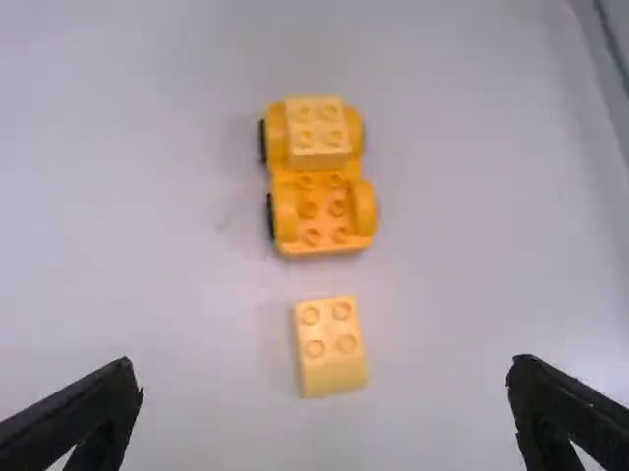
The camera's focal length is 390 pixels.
depth of the car located at (321, 211)
Answer:
~8.3 inches
how far forward along the gripper's pointing direction is the loose block located at (330, 348) relative to the finger tips
Answer:
~3.1 inches
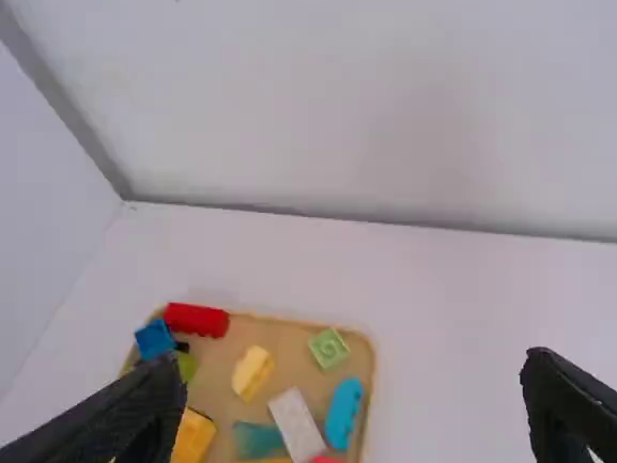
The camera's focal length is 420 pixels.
depth of the yellow block located at (194, 437)
Answer:
~15.0 inches
